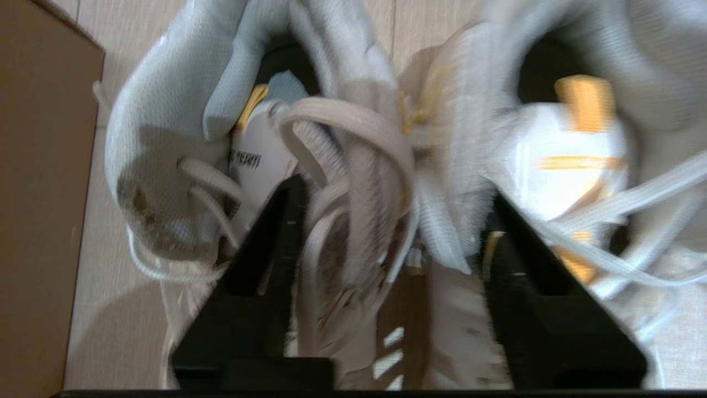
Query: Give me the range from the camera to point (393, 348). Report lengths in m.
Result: About 0.219 meters.
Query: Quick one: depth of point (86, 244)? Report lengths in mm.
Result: Depth: 232 millimeters.
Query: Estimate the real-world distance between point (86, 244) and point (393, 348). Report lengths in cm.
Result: Looks like 21.0 centimeters.
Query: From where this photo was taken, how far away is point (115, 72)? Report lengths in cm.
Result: Somewhere near 24.0 centimeters.
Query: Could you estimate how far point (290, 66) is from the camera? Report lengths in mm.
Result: Around 148 millimeters.
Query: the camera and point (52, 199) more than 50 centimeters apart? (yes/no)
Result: no
